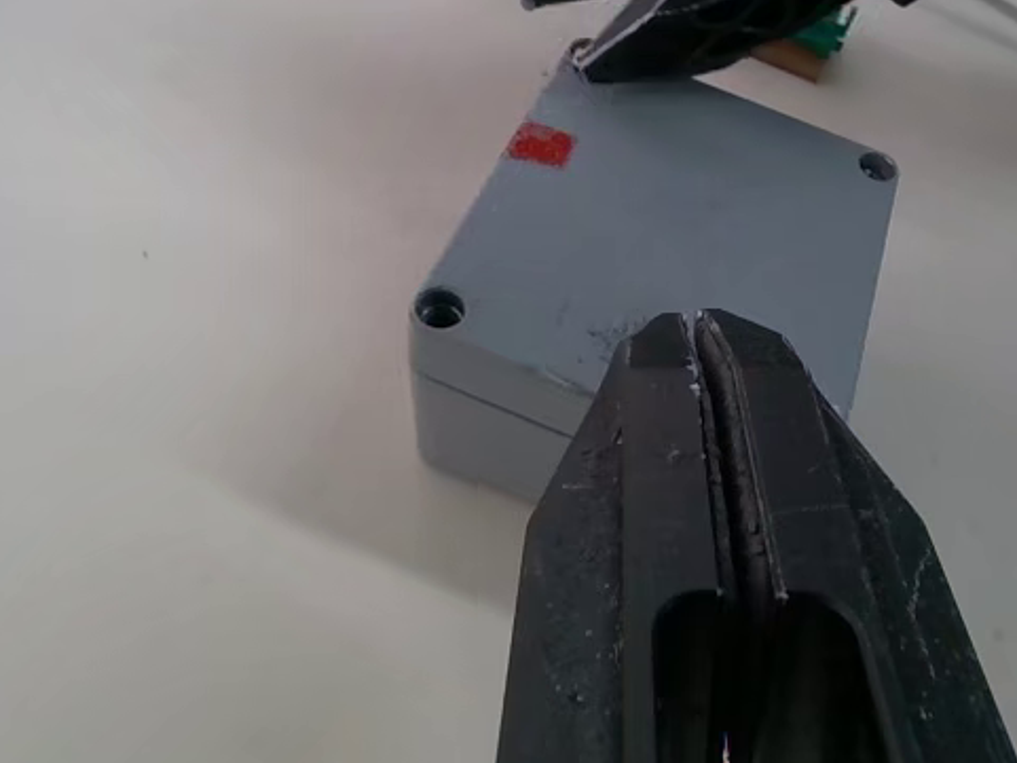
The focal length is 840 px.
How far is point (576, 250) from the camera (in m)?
0.140
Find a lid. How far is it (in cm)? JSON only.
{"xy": [677, 220], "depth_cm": 14.6}
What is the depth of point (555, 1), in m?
0.170
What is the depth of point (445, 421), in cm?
14.7
